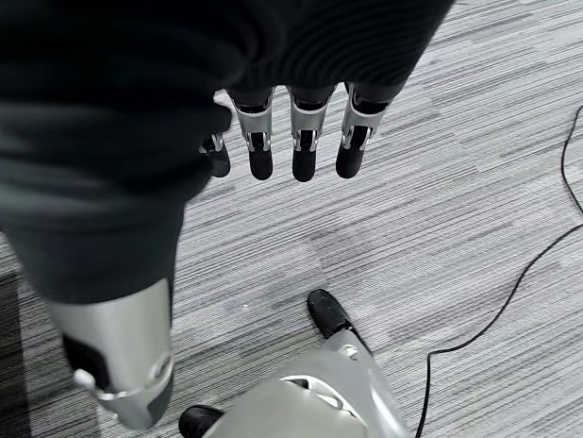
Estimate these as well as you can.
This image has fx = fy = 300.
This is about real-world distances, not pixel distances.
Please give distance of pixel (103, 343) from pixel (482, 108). Roughly 97.5 centimetres.
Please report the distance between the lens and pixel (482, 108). Roughly 81.5 centimetres.
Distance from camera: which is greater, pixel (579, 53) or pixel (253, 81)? Pixel (579, 53).
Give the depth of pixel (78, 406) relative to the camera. Roughly 57.6 centimetres.
